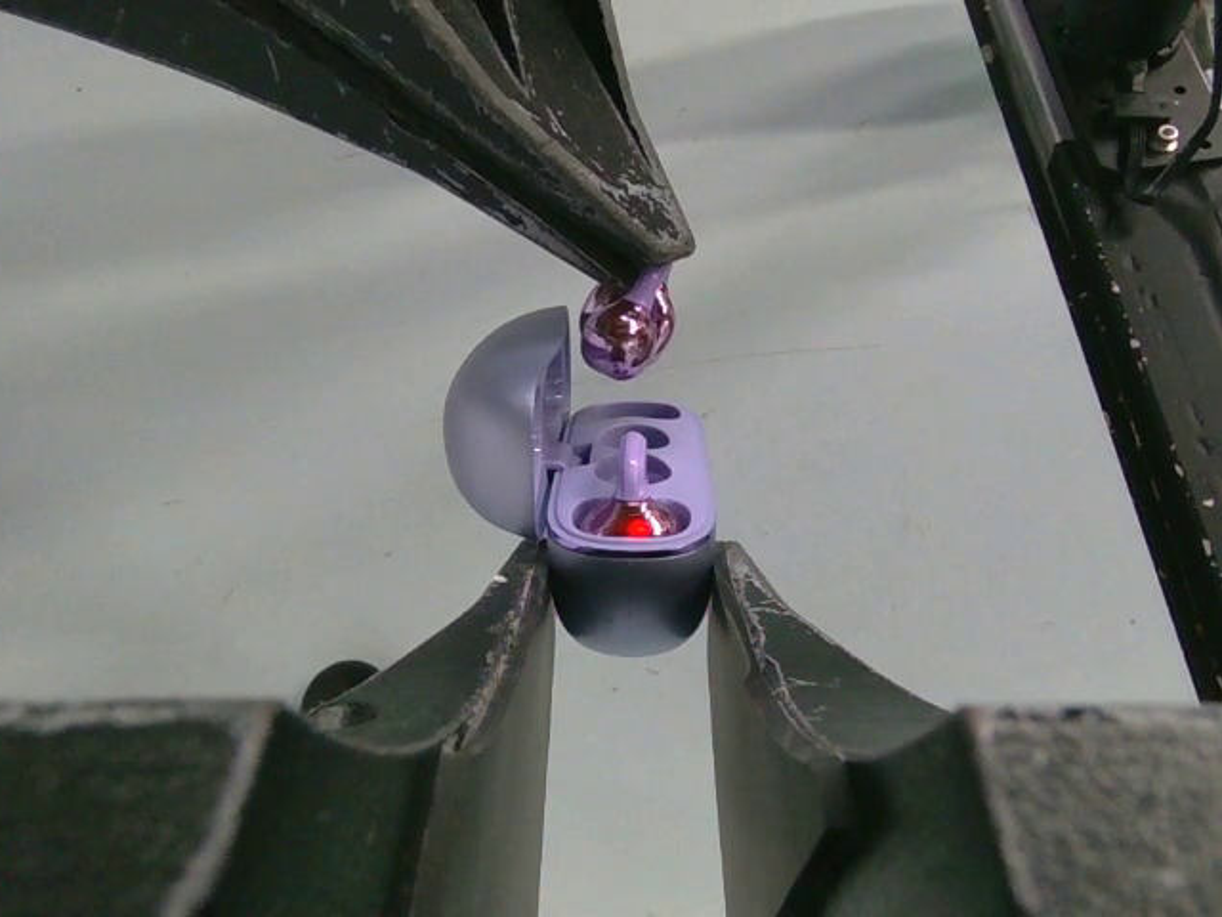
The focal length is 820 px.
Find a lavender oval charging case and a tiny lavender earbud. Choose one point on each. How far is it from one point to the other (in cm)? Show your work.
Lavender oval charging case: pixel (533, 453), depth ~ 12.7 cm
Tiny lavender earbud: pixel (629, 316), depth ~ 13.9 cm
Difference across the image ~ 2.7 cm
Depth difference = 13.9 - 12.7 = 1.2 cm
Distance = sqrt(difference across the image**2 + depth difference**2) = sqrt(2.7**2 + 1.2**2) = 3.0 cm
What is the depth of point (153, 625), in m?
0.398
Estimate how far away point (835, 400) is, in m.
0.402
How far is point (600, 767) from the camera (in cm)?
4.9
